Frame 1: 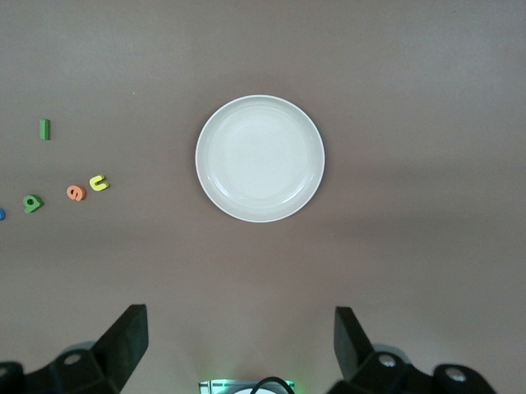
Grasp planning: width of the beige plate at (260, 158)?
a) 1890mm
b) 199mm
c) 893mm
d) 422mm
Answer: b
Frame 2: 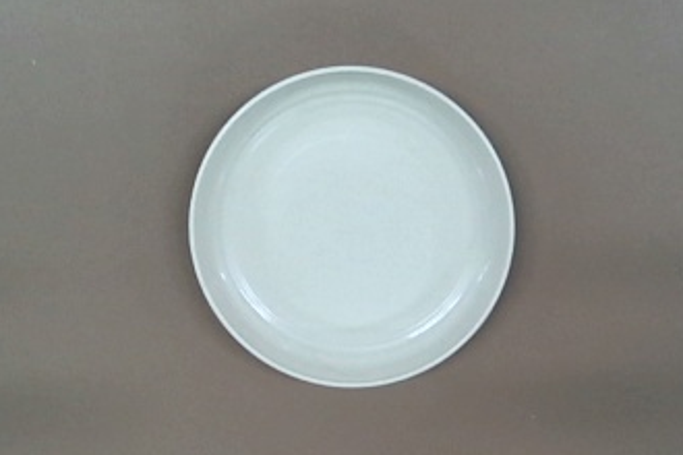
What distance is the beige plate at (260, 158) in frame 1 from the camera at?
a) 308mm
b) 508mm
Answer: b
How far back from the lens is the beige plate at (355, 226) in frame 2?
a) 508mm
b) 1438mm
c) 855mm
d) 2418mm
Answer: a
